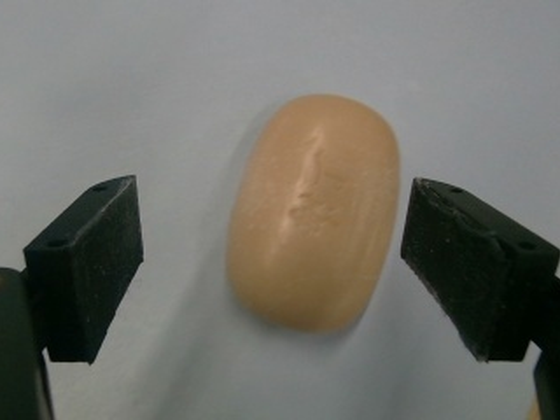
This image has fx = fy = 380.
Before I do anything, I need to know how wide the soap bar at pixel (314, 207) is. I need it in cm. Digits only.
5.7
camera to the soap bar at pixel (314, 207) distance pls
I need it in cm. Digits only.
13.6
